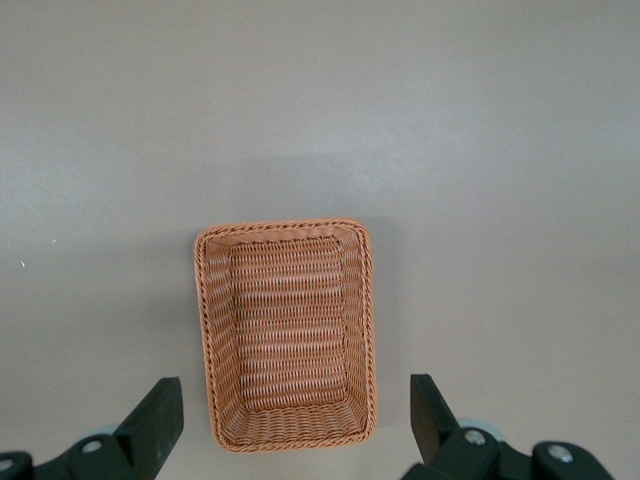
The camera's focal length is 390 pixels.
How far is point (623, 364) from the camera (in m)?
0.64
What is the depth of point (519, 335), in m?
0.62
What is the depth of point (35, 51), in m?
0.55
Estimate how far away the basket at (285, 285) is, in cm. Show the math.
Real size: about 34.1 cm
Opposite edges: (281, 222), (294, 448)
Size in pixels = sqrt((294 - 281)^2 + (448 - 222)^2) = 226 px
Distance = focal length * real size / size in pixels = 390 * 34.1 / 226 = 58.8 cm
